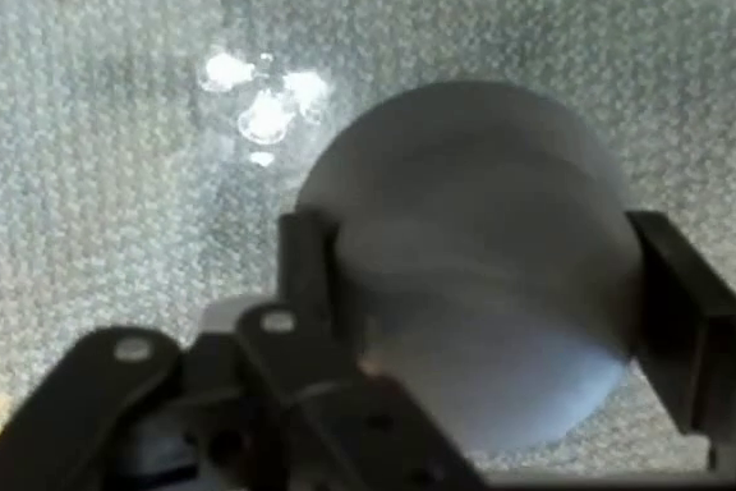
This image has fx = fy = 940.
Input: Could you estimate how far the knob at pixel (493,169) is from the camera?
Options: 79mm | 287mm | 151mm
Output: 151mm
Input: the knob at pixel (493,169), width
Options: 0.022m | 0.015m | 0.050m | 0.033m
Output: 0.050m
